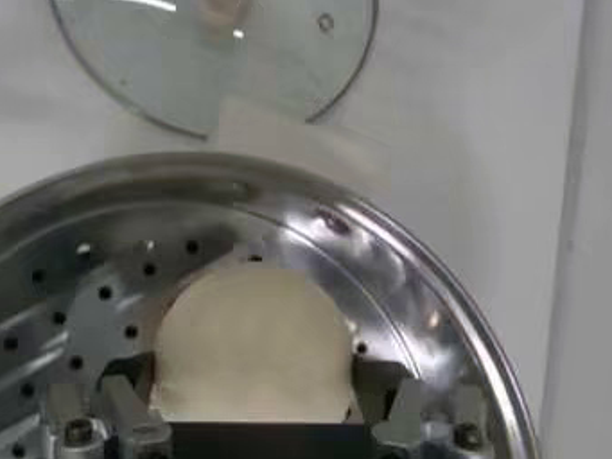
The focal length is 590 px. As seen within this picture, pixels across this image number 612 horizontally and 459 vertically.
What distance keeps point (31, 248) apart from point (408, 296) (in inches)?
6.99

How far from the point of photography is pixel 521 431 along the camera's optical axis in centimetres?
27.1

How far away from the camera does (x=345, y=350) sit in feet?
0.772

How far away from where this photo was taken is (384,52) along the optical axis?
0.528m

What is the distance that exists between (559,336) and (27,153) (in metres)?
0.472

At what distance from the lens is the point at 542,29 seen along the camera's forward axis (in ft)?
1.958

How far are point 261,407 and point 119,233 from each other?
0.117 m

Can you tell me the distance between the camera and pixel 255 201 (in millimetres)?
268

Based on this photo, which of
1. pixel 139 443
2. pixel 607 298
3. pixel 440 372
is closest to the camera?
pixel 139 443

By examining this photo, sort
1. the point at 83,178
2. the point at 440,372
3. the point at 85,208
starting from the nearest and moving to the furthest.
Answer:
the point at 83,178 → the point at 85,208 → the point at 440,372

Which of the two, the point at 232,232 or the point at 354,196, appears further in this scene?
the point at 232,232

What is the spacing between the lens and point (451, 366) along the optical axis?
27.8cm

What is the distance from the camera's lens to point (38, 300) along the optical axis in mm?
267

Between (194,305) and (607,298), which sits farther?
(607,298)

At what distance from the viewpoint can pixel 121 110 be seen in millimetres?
441

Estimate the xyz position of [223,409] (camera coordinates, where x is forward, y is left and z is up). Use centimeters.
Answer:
(22.2, 3.2, -6.9)

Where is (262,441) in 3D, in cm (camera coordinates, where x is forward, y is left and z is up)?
(15.6, 1.2, -5.7)

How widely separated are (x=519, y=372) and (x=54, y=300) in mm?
407

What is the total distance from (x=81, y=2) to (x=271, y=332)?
13.48 inches

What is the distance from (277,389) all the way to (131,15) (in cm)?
34.7

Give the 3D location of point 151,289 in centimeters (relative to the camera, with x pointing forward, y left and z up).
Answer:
(28.6, 7.7, -3.0)

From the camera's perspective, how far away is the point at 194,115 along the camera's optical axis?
45.7cm

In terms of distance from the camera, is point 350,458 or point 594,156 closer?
point 350,458
